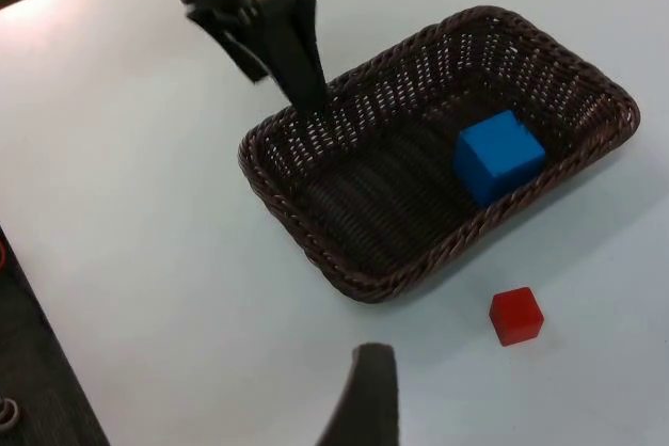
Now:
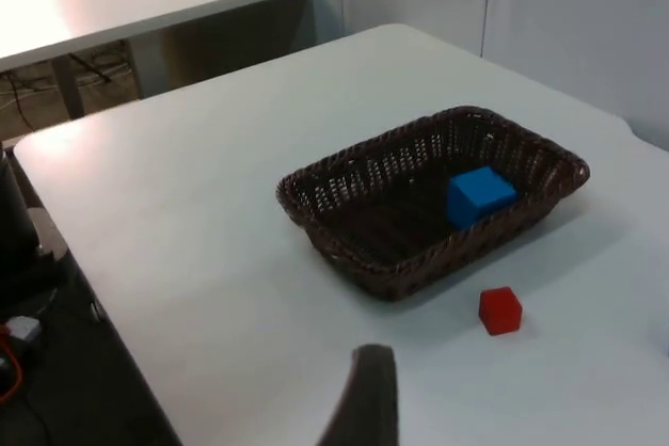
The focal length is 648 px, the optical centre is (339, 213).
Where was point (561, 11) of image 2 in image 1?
out of view
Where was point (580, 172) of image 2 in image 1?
[628, 117]
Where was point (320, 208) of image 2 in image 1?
[297, 162]
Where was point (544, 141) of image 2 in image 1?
[584, 66]
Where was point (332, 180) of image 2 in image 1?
[311, 126]
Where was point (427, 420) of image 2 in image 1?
out of view
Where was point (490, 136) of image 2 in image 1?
[513, 49]
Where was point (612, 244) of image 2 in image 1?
[657, 204]
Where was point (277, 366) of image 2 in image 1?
[248, 391]
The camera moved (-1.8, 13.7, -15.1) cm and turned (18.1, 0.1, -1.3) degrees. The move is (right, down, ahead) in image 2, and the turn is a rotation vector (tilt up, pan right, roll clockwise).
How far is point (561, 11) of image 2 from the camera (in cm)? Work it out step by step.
In image 1: out of view, so can't triangulate
Depth by eye ≈ 89.3 cm
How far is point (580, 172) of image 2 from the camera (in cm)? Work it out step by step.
In image 1: (628, 117)
Lens distortion: small
With the camera's turn undone = (628, 117) rotated by (-18.1, -0.1, 1.3) degrees = (628, 330)
Disparity in y = 330 − 172 = 158 px
Pixels from centre = 330 − 213 = 117 px
Depth = (focal length × move down − pixels from centre × move ahead) / disparity = (648 × 13.7 − 117 × (-15.1)) / 158 = (8877.6 − (-1766.7)) / 158 = 10644.3 / 158 = 67.4 cm
